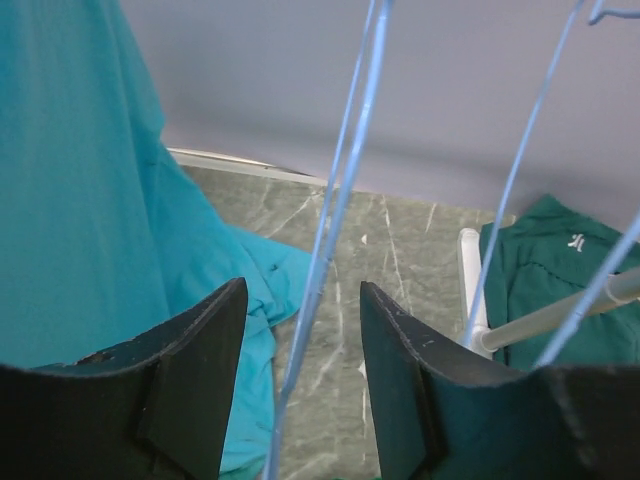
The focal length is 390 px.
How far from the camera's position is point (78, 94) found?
0.917 feet

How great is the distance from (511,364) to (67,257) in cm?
51.9

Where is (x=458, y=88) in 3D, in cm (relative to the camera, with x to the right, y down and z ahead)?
(17.7, -19.5, 49.2)

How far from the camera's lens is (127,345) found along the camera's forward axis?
0.277 ft

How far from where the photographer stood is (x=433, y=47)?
0.448 metres

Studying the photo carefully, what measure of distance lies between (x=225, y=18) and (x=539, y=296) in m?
0.554

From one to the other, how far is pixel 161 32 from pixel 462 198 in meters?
0.518

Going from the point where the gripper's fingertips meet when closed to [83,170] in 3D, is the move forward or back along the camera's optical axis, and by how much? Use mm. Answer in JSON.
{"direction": "forward", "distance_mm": 148}

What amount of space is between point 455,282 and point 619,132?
299mm

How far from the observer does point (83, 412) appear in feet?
0.166

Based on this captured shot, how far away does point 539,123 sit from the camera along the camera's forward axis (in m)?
0.524

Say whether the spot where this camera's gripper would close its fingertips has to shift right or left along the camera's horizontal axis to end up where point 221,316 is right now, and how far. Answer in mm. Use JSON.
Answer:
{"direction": "left", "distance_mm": 22}

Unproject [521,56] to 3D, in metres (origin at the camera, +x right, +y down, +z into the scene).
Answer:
(0.233, -0.214, 0.445)

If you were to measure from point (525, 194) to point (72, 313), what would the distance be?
65.8 centimetres

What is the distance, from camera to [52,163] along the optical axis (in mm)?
251

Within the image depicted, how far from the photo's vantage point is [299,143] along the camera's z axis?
60.7 cm

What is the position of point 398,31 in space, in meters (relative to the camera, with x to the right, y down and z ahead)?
(0.090, -0.237, 0.436)

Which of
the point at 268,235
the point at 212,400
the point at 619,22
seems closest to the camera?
the point at 212,400

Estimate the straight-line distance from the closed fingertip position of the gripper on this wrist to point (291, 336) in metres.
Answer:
0.394

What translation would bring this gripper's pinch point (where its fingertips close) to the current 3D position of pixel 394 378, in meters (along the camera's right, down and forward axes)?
(0.022, 0.011, -0.067)

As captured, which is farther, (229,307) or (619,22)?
(619,22)

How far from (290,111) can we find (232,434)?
1.387ft

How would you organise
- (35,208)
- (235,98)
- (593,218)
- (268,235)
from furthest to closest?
(593,218)
(268,235)
(235,98)
(35,208)

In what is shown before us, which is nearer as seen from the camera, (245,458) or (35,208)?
(35,208)

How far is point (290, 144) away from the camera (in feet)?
2.007

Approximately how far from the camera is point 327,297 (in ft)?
1.841

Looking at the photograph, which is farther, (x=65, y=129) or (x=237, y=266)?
(x=237, y=266)
